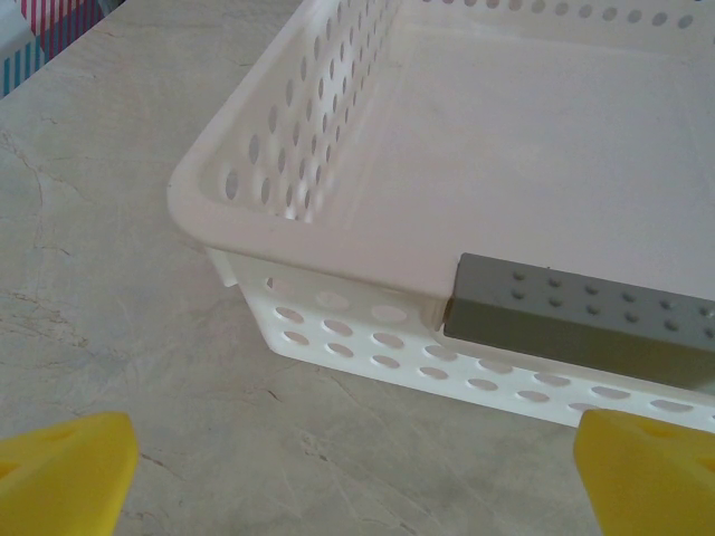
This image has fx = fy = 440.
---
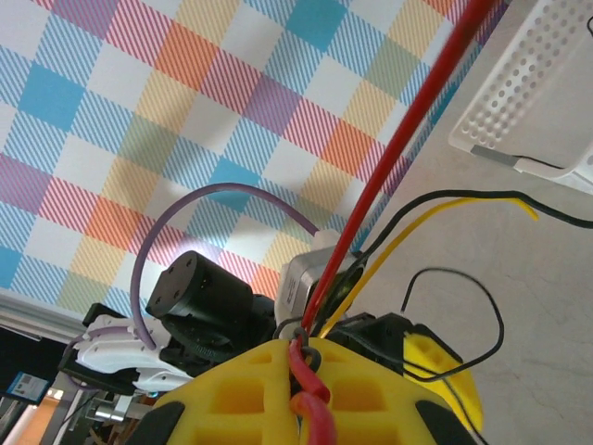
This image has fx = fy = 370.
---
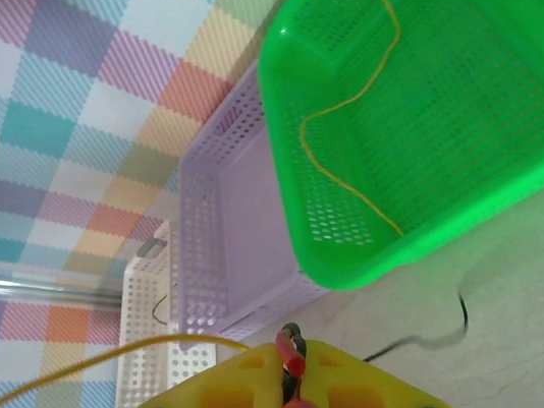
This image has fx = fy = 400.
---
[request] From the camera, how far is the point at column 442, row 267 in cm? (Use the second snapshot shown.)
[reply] About 52.2 cm
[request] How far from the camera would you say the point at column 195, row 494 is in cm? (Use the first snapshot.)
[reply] About 13.3 cm
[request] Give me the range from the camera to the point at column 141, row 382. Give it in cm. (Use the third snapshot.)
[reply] About 70.2 cm
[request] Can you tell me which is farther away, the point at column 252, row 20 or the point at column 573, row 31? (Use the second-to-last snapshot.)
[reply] The point at column 252, row 20
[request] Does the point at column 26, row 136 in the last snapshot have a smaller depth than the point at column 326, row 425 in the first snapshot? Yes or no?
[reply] No
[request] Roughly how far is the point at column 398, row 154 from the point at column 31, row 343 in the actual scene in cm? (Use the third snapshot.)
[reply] About 88.5 cm
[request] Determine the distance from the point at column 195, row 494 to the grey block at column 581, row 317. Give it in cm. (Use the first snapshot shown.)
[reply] About 12.1 cm
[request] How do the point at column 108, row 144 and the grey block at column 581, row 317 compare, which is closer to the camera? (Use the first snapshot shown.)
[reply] The grey block at column 581, row 317
